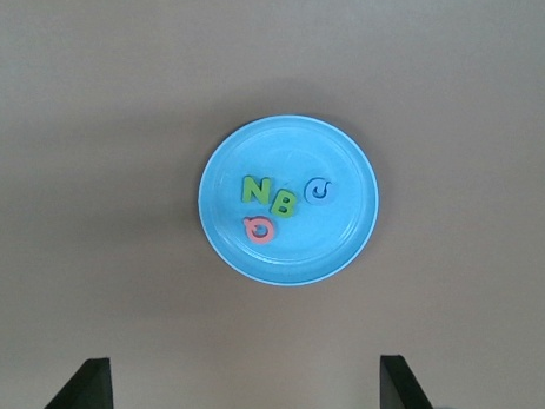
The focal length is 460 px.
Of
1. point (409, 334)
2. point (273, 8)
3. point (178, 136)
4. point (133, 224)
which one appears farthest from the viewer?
point (409, 334)

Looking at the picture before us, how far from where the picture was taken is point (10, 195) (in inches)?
20.95

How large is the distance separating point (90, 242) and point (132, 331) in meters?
0.131

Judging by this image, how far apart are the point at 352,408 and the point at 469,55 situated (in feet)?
1.534

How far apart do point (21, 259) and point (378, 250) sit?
435 mm

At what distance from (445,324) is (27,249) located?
1.728 ft

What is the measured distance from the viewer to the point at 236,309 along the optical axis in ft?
1.884

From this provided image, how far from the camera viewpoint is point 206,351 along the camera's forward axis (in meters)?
0.596

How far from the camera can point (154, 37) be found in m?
0.473

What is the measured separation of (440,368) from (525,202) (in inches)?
9.48

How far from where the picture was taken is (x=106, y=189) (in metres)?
0.527

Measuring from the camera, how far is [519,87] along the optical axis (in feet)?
1.575

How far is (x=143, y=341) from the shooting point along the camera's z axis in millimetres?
593

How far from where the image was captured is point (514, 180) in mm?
513

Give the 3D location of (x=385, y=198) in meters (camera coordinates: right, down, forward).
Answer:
(0.130, -0.007, 0.523)

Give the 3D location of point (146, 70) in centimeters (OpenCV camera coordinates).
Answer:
(-13.4, -14.3, 48.3)

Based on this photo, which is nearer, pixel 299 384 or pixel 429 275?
pixel 429 275

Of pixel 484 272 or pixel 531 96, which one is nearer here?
pixel 531 96

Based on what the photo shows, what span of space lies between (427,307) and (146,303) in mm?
352

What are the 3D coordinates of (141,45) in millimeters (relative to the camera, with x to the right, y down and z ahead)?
(-137, -167, 475)

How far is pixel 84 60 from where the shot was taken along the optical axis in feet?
1.580

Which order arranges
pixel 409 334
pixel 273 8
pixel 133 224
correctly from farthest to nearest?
1. pixel 409 334
2. pixel 133 224
3. pixel 273 8

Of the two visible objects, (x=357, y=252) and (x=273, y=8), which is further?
(x=357, y=252)
